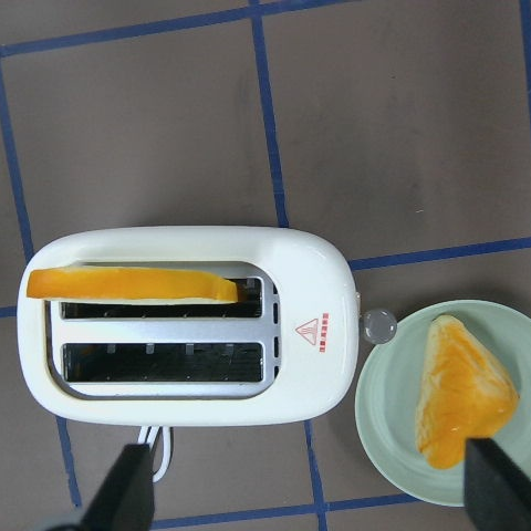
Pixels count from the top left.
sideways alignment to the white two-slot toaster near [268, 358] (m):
left by 0.012
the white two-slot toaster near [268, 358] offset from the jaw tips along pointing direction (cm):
16.5
